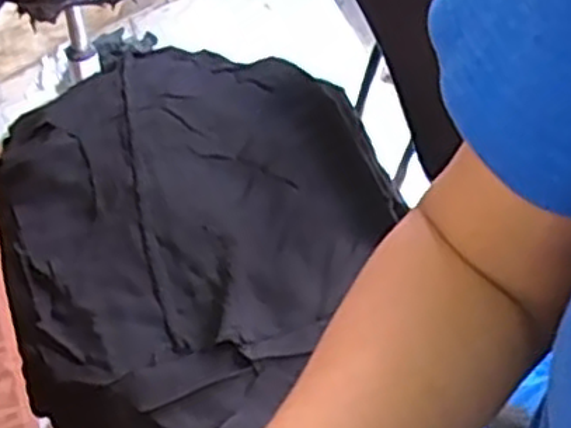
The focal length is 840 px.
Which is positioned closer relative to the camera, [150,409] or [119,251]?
[150,409]

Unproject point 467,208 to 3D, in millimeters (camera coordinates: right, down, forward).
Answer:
(74, -3, 360)

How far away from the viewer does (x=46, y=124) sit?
2.505ft

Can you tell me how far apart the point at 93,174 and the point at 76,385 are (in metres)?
0.198

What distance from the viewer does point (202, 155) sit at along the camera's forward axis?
73.4 cm

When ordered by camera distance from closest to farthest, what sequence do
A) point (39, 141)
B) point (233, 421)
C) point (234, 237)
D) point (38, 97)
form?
point (233, 421), point (234, 237), point (39, 141), point (38, 97)

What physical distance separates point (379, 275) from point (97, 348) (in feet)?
1.038

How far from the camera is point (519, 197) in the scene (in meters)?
0.327

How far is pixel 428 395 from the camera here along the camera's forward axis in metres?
0.330

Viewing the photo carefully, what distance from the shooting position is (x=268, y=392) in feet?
1.971

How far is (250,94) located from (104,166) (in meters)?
0.159

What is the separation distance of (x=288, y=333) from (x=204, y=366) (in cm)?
6.7

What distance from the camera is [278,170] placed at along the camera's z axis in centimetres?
72.4

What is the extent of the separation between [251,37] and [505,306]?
1.496m

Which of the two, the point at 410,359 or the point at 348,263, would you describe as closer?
the point at 410,359

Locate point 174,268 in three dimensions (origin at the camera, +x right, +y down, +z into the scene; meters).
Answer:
(-0.088, 0.043, 0.655)

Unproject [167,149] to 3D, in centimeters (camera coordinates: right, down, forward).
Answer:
(-10.5, -5.7, 73.3)

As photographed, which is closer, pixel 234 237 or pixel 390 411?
pixel 390 411

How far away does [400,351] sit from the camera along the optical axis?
33.6 cm

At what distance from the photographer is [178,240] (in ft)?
2.194

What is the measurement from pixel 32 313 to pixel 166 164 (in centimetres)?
17.0

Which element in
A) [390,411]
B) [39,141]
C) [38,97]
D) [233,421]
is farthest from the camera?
[38,97]

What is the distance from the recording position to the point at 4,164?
0.753 m
